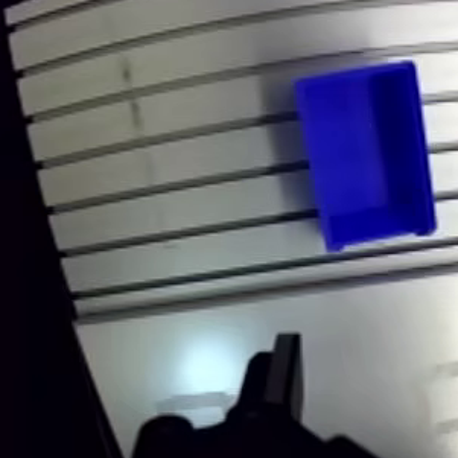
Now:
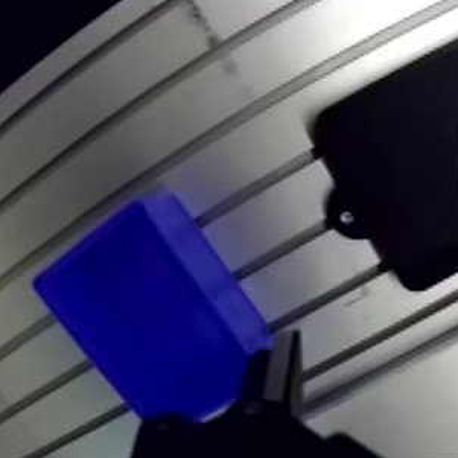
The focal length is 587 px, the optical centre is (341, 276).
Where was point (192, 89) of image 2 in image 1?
[446, 9]
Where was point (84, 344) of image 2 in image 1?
[309, 146]
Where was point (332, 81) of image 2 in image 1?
out of view
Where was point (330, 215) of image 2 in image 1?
out of view
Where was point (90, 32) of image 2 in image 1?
out of view
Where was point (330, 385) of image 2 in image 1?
[438, 260]
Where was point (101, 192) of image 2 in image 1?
[344, 46]
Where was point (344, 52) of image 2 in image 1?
out of view
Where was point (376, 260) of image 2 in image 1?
out of view
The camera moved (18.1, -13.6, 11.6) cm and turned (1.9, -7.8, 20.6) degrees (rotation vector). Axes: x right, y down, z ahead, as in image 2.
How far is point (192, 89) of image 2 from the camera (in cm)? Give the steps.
Same point in image 1: (446, 9)
Lens distortion: too large to triangulate
Depth ≈ 39.2 cm
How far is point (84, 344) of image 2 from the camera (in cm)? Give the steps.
Same point in image 1: (309, 146)
Lens distortion: too large to triangulate
Depth ≈ 37.4 cm
